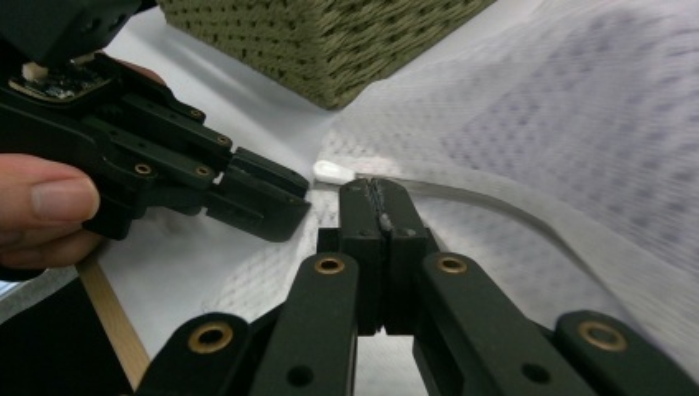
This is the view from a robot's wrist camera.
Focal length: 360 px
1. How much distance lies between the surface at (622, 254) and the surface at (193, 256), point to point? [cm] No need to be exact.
It comes to 19 centimetres.
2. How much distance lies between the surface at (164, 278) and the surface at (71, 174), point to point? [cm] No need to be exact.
It comes to 7 centimetres.
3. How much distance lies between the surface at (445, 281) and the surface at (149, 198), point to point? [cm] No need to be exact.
It comes to 12 centimetres.
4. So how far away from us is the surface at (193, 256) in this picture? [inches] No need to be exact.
The surface at (193, 256) sits about 7 inches away.
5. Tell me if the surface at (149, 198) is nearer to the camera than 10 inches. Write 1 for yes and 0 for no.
1
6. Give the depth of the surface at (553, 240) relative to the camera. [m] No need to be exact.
Roughly 0.15 metres.
